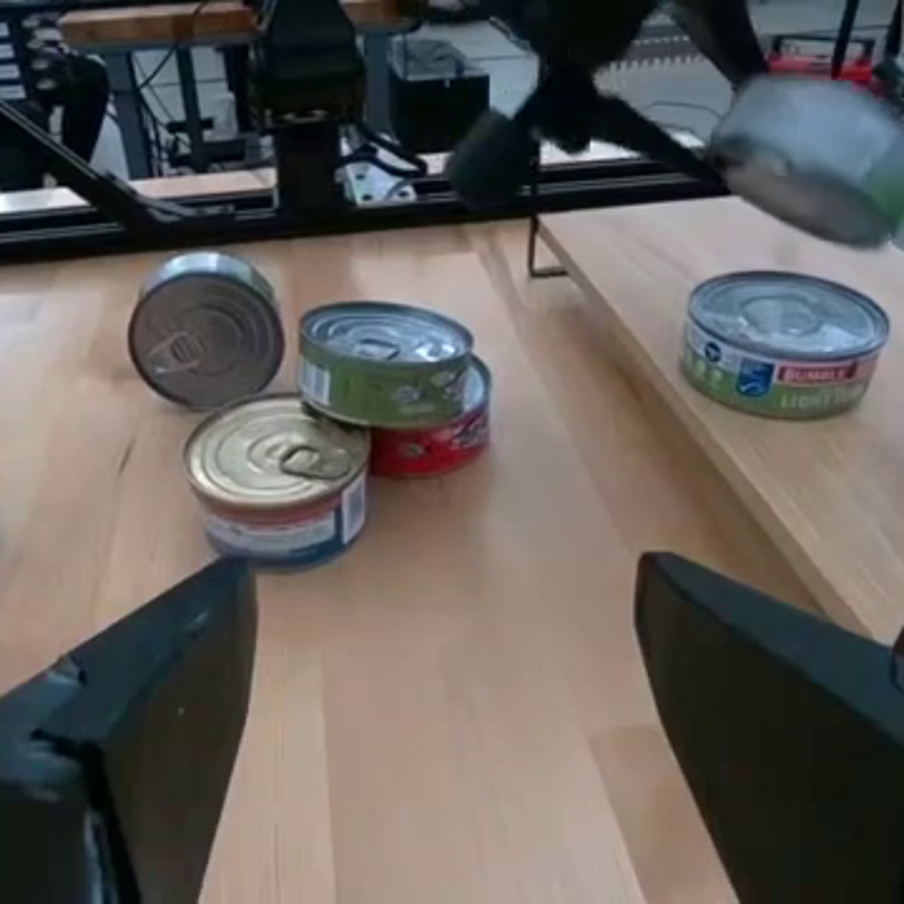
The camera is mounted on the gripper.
Input: Measure the sideways offset of the silver-lidded can located at [204, 322] from the jaws. Use m.
Output: left 0.098 m
Input: In the approach direction, what's the distance between the fingertips and the green-labelled can located at [382, 350] (m)?
Output: around 0.272 m
Input: Camera distance of the tin located at [784, 337] (m)?
Output: around 0.356 m
Input: Check whether the red-labelled can located at [423, 450] sits less than 0.1 m away from the jaw tips. (yes/no)
Output: no
